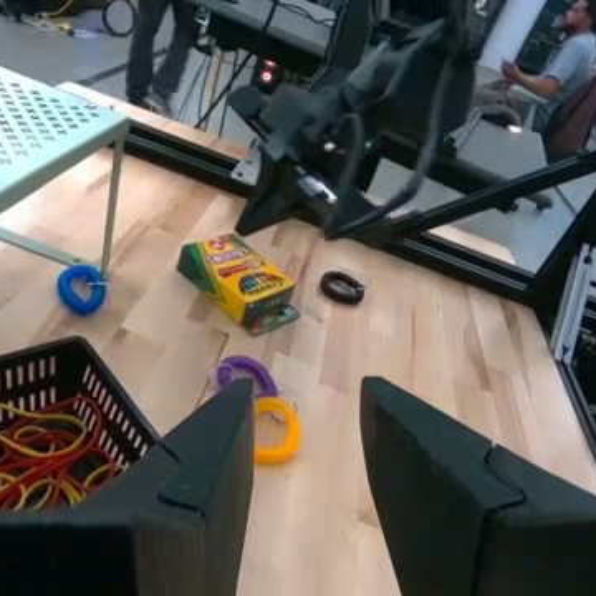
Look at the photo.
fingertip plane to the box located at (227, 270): 390 millimeters.
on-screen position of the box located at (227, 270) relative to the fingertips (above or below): Above.
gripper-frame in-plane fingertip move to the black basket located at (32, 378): Left: 158 millimeters and down: 105 millimeters.
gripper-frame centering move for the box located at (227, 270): Left: 45 millimeters and down: 89 millimeters.
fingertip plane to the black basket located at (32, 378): 206 millimeters.
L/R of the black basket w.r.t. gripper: Left.
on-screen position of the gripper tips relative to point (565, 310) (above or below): Below.
